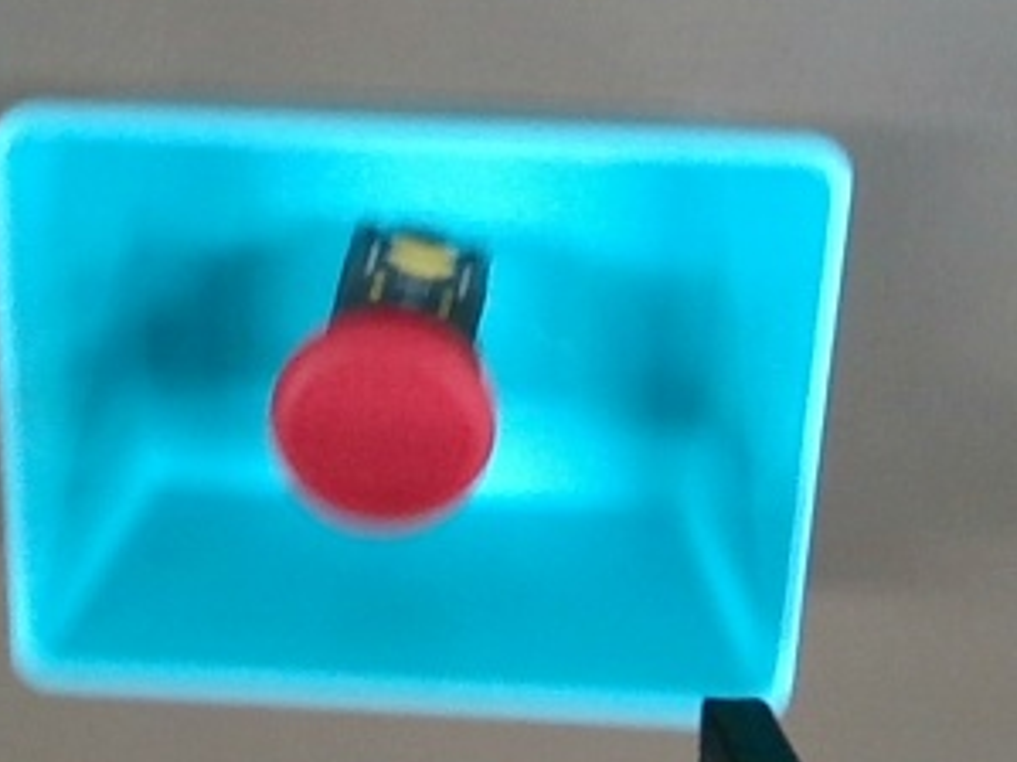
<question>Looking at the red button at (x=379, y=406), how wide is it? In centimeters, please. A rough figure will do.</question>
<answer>Somewhere near 4 centimeters.</answer>
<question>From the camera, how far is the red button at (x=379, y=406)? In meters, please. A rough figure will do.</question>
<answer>Estimated at 0.22 meters.</answer>
